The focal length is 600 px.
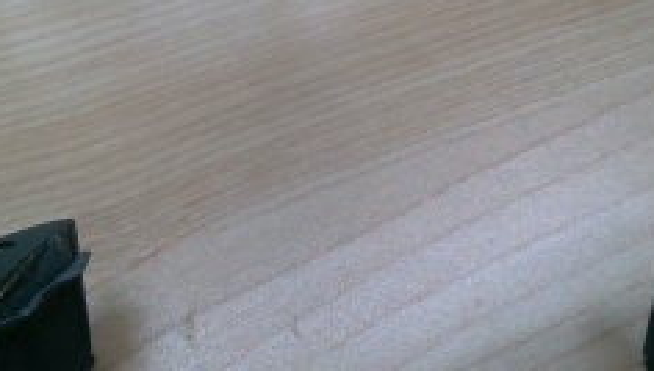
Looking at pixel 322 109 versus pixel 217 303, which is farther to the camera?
pixel 322 109

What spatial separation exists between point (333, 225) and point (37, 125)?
61 millimetres

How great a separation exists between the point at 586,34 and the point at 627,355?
6.8 centimetres

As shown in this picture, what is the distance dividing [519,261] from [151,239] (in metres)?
0.064

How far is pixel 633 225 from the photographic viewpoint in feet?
0.356

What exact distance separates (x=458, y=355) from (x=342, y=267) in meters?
0.024

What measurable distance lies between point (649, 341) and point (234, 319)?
66 mm

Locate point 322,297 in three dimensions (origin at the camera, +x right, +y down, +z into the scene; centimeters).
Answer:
(-0.1, 1.9, 10.0)

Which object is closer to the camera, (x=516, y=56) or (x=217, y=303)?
(x=217, y=303)

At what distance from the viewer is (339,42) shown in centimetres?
12.8

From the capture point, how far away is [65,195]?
0.109 metres

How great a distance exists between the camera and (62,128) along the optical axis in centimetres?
11.6

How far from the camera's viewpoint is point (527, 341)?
0.319ft

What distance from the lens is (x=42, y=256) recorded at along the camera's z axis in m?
0.076

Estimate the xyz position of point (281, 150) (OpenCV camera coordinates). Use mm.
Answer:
(-9, -6, 115)

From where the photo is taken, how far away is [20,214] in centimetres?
10.7

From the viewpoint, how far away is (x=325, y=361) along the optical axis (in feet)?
0.311

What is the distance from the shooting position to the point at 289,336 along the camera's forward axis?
9.7cm

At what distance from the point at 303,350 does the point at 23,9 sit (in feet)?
0.317

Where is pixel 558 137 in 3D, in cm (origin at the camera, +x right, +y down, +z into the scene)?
(4.4, -0.9, 11.8)
